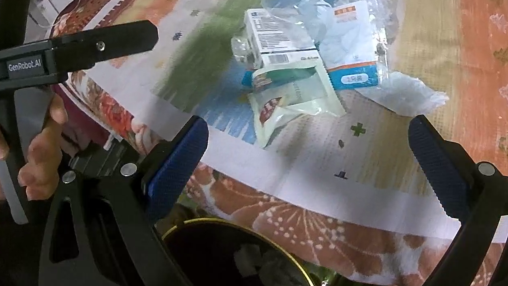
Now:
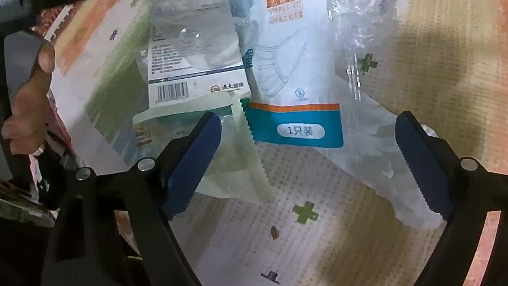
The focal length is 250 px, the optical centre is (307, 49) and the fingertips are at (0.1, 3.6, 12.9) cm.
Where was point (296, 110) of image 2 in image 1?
[353, 66]
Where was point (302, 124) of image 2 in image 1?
[356, 74]
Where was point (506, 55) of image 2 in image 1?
[463, 47]
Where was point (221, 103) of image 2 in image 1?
[309, 65]
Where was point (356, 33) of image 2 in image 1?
[380, 30]
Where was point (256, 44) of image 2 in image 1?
[324, 35]
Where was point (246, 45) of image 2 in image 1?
[315, 37]
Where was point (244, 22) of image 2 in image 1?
[313, 24]
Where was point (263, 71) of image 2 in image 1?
[330, 49]
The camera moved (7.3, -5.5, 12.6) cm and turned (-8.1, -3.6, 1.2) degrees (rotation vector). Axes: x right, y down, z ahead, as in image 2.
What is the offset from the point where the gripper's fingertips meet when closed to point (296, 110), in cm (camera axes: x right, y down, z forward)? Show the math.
In image 1: (353, 66)
Lens distortion: small
Without the rotation = (353, 66) rotated by (8.1, 3.6, -1.2) degrees = (369, 29)
Disparity in y = 29 - 110 = -81 px
Pixels from centre = 29 - 49 = -20 px
Depth = (focal length × move down - pixels from centre × move ahead) / disparity = (250 × (-5.5) - (-20) × 12.6) / (-81) = (-1375 - (-252)) / (-81) = -1123 / (-81) = 13.9 cm
Right of the camera = (x - centre x) × depth / focal length = (296 - 307) × 13.9 / 250 = -0.6 cm
Down from the camera = (y - centre y) × depth / focal length = (110 - 49) × 13.9 / 250 = 3.4 cm
Offset = (right, down, depth) - fingertips = (-0.6, 3.4, 13.9) - (0.1, 3.6, 12.9) = (-0.7, -0.2, 1.0) cm
Would closing now pinch that exact spot? maybe
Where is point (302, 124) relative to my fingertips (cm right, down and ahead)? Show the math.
In image 1: (356, 74)
Lens distortion: small
Without the rotation = (356, 74) rotated by (8.1, 3.6, -1.2) degrees = (372, 37)
Disparity in y = 37 - 124 = -87 px
Pixels from centre = 37 - 49 = -12 px
Depth = (focal length × move down - pixels from centre × move ahead) / disparity = (250 × (-5.5) - (-12) × 12.6) / (-87) = (-1375 - (-151.2)) / (-87) = -1223.8 / (-87) = 14.1 cm
Right of the camera ≈ -0.3 cm
Down from the camera ≈ 4.4 cm
Offset = (right, down, depth) - fingertips = (-0.3, 4.4, 14.1) - (0.1, 3.6, 12.9) = (-0.4, 0.8, 1.2) cm
Would closing now pinch that exact spot? maybe
